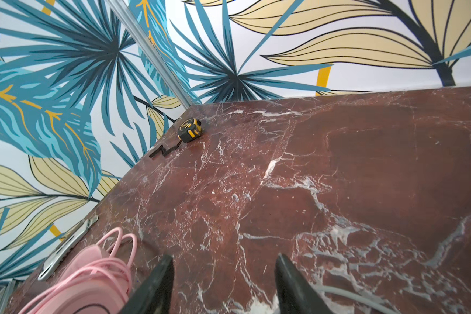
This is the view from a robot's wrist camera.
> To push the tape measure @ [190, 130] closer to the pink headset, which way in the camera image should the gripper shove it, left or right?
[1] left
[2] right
1
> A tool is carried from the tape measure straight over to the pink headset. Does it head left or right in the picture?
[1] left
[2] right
1
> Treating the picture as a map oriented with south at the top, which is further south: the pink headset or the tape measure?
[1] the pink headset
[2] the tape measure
2
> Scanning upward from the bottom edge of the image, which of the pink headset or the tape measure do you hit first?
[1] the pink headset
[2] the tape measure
1
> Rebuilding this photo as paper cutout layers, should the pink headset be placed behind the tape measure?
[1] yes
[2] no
2
